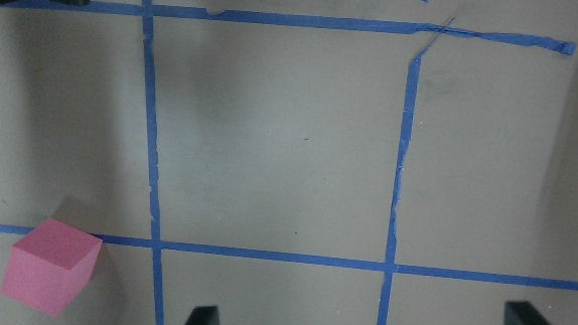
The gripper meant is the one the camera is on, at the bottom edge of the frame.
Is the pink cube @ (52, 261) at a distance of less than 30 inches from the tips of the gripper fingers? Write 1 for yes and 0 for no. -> 1
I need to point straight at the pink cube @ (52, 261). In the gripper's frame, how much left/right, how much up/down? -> 10.5 inches left, then 3.0 inches down
